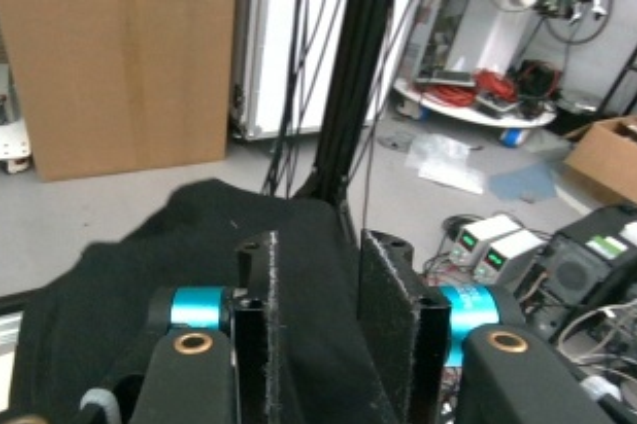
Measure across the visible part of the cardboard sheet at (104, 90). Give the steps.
Actual size ~ 72.7 cm
Endpoints: (17, 90), (227, 90)
Size in the image = 227 - 17 = 210 px
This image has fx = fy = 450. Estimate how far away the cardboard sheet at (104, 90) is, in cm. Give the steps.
Depth = focal length * actual size / size in the image = 450 * 72.7 / 210 = 155.8 cm
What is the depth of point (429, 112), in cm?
259.3
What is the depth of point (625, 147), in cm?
188.3
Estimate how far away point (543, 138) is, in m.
2.54
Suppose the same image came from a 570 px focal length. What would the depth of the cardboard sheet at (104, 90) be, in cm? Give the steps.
Depth = focal length * actual size / size in the image = 570 * 72.7 / 210 = 197.3 cm
